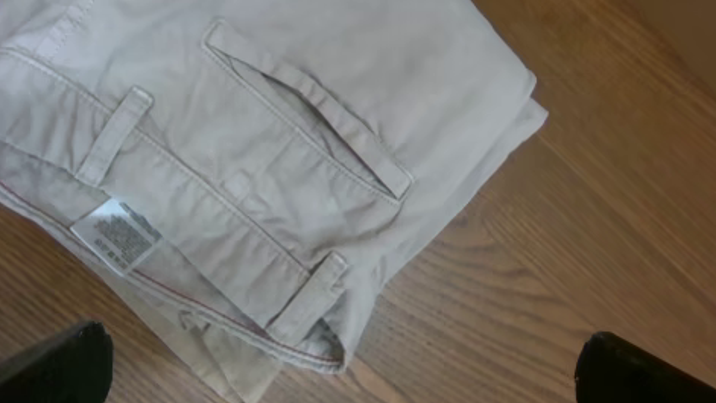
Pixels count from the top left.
depth of the shorts at <242, 114> (centimeters) = 27
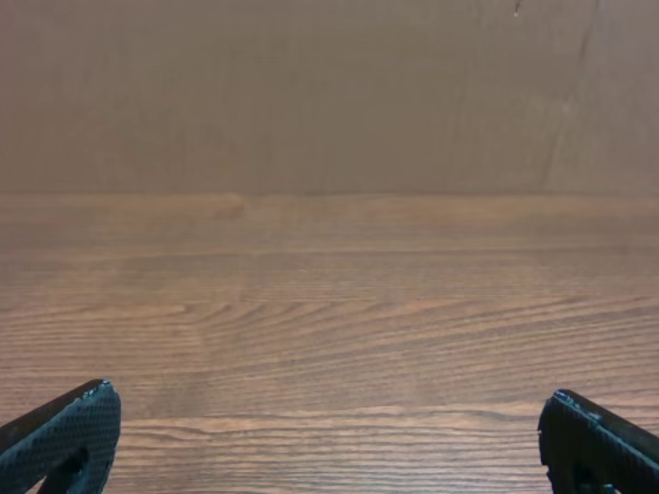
depth of the brown cardboard wall at <306, 83> (centimeters) = 54
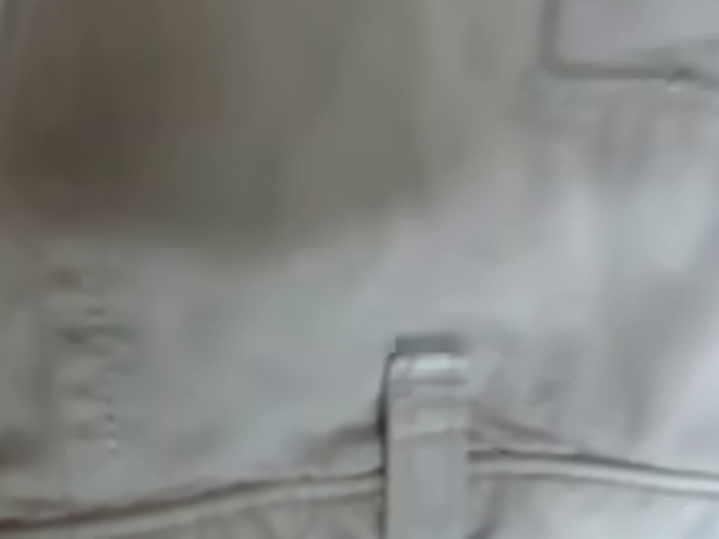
depth of the spot at <289, 524> (centimeters) = 15
